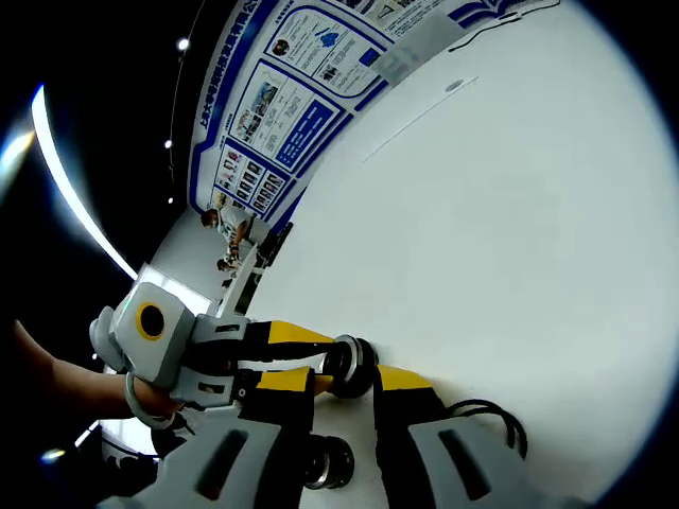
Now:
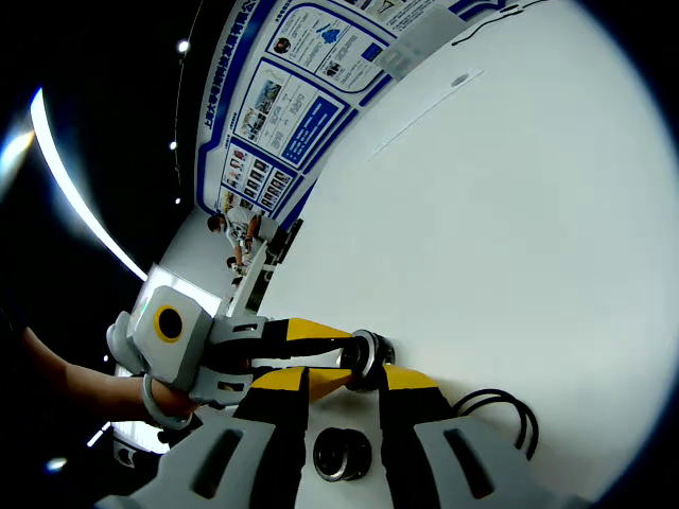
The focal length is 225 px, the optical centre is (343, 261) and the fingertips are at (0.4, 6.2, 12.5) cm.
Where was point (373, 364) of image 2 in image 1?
[356, 370]
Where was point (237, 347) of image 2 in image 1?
[218, 347]
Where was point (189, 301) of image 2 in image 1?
[172, 299]
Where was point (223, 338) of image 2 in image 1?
[205, 338]
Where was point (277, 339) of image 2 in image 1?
[259, 342]
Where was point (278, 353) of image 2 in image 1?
[260, 356]
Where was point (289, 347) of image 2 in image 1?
[270, 350]
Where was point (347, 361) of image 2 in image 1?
[329, 366]
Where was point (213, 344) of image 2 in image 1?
[195, 343]
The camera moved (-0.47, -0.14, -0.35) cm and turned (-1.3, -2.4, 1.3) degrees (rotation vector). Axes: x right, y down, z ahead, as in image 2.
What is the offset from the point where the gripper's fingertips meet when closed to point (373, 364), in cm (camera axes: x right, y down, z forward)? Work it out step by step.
Same point in image 1: (356, 370)
Lens distortion: small
Without the rotation = (356, 370) rotated by (1.3, 2.4, -1.3) degrees = (368, 364)
Parallax in x = 368 - 373 = -5 px, too small to triangulate
Depth ~ 12.7 cm
Right of the camera ~ 1.8 cm
Down from the camera ~ 6.4 cm
From the fingertips = (right, down, depth) - fingertips = (1.8, 6.4, 12.7) - (0.4, 6.2, 12.5) = (1.4, 0.2, 0.2) cm
Is that point where the fingertips would close? yes
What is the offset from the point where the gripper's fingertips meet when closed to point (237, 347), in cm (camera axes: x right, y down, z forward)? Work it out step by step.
Same point in image 1: (218, 347)
Lens distortion: too large to triangulate
Depth ~ 15.5 cm
Right of the camera ~ -8.5 cm
Down from the camera ~ 6.8 cm
From the fingertips = (right, down, depth) - fingertips = (-8.5, 6.8, 15.5) - (0.4, 6.2, 12.5) = (-8.9, 0.6, 3.0) cm
Is that point where the fingertips would close? no
